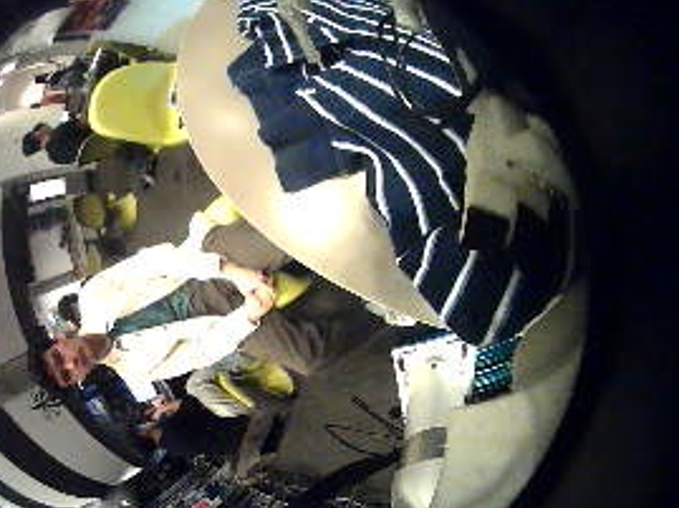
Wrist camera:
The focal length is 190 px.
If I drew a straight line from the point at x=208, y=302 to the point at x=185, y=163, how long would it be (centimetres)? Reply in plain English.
Between the point at x=208, y=302 and the point at x=185, y=163, the distance is 137.9 centimetres.

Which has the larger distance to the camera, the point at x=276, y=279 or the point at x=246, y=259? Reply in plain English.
Of the point at x=276, y=279 and the point at x=246, y=259, the one farther from the camera is the point at x=276, y=279.

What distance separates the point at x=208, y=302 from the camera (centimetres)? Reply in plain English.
Seen from the camera, the point at x=208, y=302 lies at a depth of 53.8 centimetres.

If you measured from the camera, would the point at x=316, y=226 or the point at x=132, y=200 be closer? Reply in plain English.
Looking at the point at x=316, y=226 and the point at x=132, y=200, what sits nearer the lens is the point at x=316, y=226.

